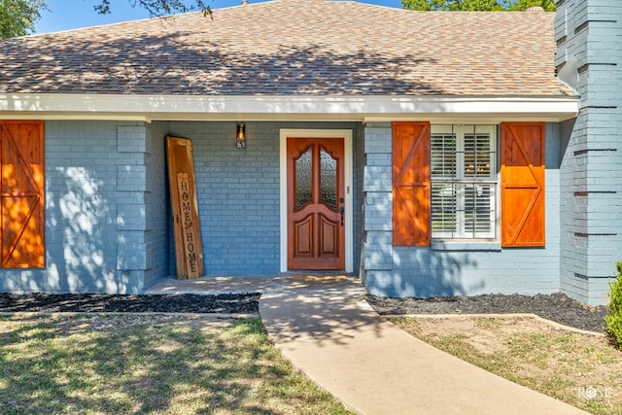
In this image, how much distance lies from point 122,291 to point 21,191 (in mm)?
1960

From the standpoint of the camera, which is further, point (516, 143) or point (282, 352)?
point (516, 143)

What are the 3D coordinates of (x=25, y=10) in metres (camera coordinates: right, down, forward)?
(-10.79, -7.46, 18.73)

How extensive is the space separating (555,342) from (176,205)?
18.2ft

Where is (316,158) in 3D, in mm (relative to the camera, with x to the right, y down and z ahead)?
(89, -811, 8266)

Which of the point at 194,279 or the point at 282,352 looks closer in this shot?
the point at 282,352

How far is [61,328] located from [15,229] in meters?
2.53

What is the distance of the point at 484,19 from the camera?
9883mm

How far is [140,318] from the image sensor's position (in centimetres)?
551

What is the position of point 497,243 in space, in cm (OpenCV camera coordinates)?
(259, 50, 688)

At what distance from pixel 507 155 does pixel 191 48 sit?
5.26 meters

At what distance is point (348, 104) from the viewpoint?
6.51 meters

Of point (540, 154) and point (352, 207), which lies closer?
point (540, 154)

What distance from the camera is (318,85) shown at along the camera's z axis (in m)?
6.83

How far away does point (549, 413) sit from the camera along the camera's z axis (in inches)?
123

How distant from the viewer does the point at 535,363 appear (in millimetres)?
4227

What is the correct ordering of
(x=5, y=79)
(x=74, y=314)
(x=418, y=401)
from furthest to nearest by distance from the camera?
1. (x=5, y=79)
2. (x=74, y=314)
3. (x=418, y=401)

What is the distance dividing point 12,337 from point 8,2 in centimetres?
1619

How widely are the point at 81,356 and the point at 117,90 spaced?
371cm

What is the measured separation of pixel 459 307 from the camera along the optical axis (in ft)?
20.3

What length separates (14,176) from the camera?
6879mm

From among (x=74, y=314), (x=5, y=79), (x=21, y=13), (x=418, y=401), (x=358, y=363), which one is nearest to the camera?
(x=418, y=401)

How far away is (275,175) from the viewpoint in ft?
26.8
